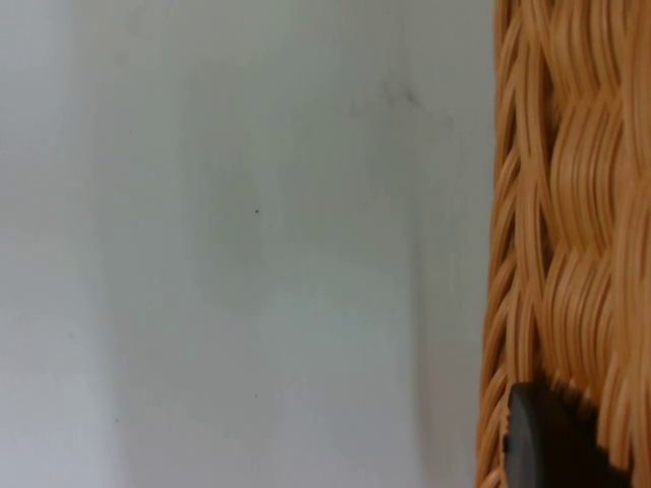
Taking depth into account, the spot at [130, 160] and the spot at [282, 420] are 107 mm apart.
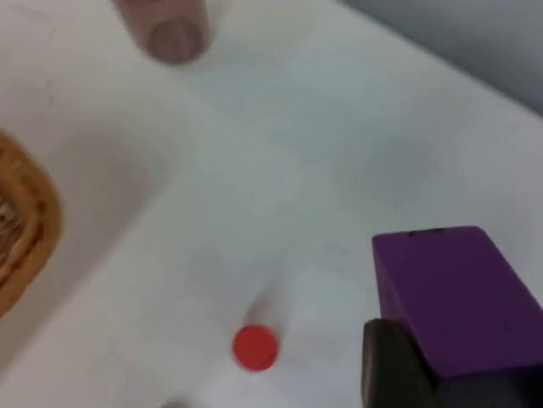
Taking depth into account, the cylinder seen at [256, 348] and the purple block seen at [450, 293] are 228 mm apart.
